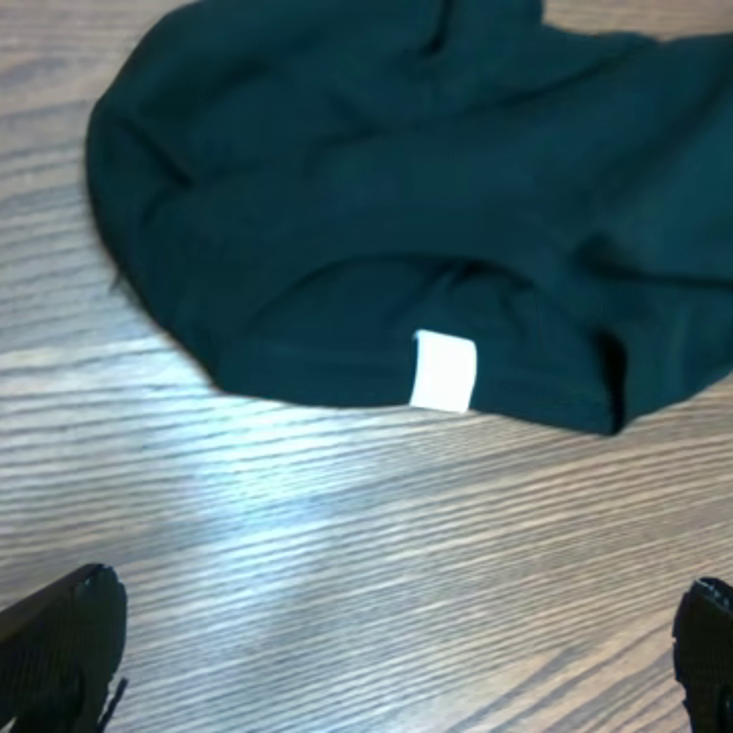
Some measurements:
Operator: Does the white label need to move down or up in the image so that it reaches the garment at x=387, y=170?
Robot: Up
Operator: In the robot's view, is the white label wider than 5.7 centimeters?
Robot: No
